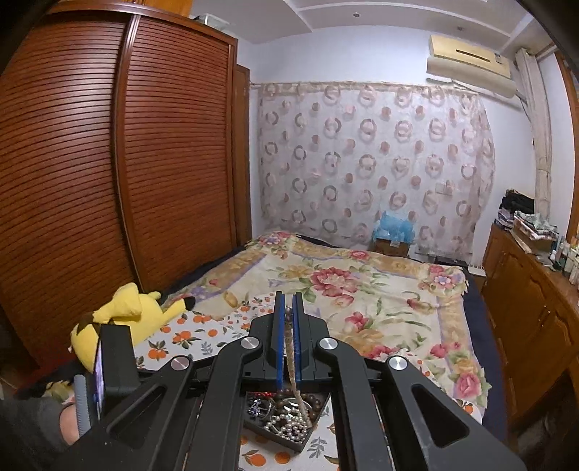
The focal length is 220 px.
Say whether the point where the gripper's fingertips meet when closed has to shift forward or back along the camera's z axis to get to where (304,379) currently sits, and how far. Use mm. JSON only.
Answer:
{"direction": "back", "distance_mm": 63}

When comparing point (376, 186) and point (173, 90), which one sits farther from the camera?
point (376, 186)

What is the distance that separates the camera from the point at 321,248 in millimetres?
1463

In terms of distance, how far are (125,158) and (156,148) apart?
165 millimetres

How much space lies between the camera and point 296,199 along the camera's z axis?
2.222m

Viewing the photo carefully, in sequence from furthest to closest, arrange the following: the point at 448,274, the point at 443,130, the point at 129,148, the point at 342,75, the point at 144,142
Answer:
the point at 342,75 → the point at 443,130 → the point at 448,274 → the point at 144,142 → the point at 129,148

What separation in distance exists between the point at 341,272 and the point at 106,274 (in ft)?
3.895

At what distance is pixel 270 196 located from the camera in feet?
7.684

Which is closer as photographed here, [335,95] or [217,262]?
[217,262]

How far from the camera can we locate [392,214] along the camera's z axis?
186.9 centimetres

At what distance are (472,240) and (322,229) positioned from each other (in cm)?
149.8

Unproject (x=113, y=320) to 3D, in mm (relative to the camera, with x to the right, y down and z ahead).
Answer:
(-582, 254, 539)

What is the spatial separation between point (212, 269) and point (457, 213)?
1956 millimetres

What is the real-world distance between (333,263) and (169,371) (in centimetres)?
128.3

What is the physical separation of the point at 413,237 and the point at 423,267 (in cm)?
64.7

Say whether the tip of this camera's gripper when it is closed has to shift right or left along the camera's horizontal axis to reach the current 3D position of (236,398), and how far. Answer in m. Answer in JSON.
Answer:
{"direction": "left", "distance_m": 0.017}

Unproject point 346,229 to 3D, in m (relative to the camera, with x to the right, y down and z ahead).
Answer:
(0.564, -0.144, 2.110)

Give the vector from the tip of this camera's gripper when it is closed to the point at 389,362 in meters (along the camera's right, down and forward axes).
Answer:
(0.035, 0.005, -0.064)

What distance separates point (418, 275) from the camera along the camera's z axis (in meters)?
1.127

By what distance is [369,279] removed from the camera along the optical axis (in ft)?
3.749

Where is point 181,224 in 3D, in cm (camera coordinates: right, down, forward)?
(-54.0, -10.0, 102.9)

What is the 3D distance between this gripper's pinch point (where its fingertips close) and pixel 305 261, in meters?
1.222

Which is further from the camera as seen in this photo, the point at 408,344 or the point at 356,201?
the point at 356,201

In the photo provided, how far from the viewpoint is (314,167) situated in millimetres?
2020

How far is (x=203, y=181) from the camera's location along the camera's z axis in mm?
1116

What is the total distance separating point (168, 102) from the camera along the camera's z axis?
761 millimetres

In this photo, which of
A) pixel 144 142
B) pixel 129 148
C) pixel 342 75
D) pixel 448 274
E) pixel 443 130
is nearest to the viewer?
pixel 129 148
